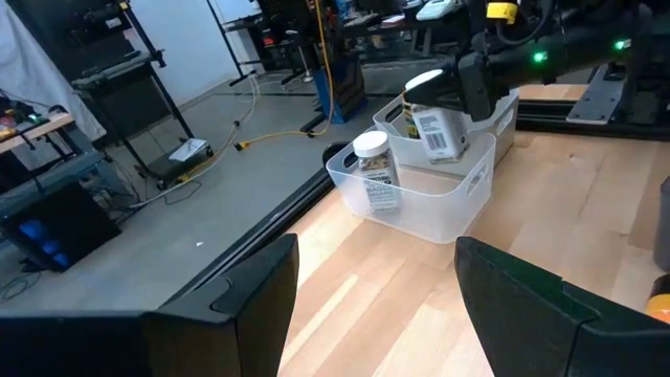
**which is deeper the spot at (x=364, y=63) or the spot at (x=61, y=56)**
the spot at (x=364, y=63)

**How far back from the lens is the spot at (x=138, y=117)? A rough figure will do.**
3.6 metres

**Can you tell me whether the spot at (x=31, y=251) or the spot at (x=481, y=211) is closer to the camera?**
the spot at (x=481, y=211)

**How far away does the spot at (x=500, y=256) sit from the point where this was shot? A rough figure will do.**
0.1 metres

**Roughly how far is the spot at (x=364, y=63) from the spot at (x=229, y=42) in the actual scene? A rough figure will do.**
2.5 metres

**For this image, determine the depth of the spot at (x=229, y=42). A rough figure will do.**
5.5 metres

